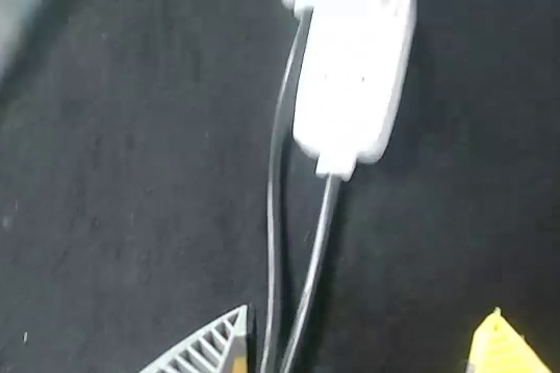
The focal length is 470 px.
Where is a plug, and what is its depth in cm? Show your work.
Position in the image: (360, 41)
Opposite edges: (301, 74), (400, 94)
Size in pixels = √((400 − 301)² + (94 − 74)²) = 101 px
Actual size ≈ 3.0 cm
Distance = focal length × actual size ÷ size in pixels = 470 × 3.0 ÷ 101 = 14.0 cm
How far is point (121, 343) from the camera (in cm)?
16.8
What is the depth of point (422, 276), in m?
0.141
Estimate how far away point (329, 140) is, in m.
0.146
